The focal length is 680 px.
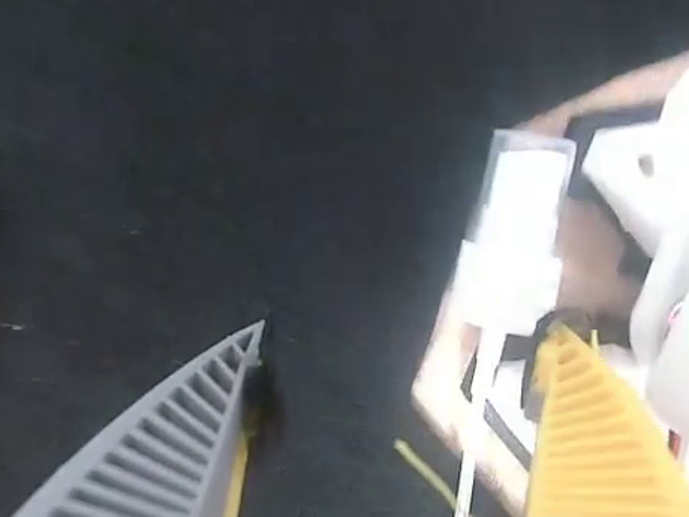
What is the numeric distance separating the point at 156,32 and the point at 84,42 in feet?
0.054

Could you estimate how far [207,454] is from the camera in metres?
0.097

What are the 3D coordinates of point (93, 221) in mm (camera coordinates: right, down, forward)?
(-58, -9, 158)

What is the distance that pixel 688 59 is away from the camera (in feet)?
0.506

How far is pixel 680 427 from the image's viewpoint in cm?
11.5

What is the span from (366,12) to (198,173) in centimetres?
5.2

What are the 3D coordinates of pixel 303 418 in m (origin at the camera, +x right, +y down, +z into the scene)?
(-0.010, 0.038, 0.163)

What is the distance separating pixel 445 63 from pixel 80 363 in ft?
0.359

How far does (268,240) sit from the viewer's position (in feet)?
0.518

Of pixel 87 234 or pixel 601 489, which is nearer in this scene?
pixel 601 489

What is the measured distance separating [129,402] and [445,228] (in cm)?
8.5

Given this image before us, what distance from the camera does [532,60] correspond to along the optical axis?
0.503 feet

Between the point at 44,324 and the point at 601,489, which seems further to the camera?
the point at 44,324

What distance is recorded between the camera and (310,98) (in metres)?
0.154

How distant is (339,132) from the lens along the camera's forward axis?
155 millimetres

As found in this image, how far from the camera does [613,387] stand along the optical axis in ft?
0.358

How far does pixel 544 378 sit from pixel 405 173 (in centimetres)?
6.0

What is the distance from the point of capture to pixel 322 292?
0.159m

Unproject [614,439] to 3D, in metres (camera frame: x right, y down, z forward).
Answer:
(0.039, 0.026, 0.098)
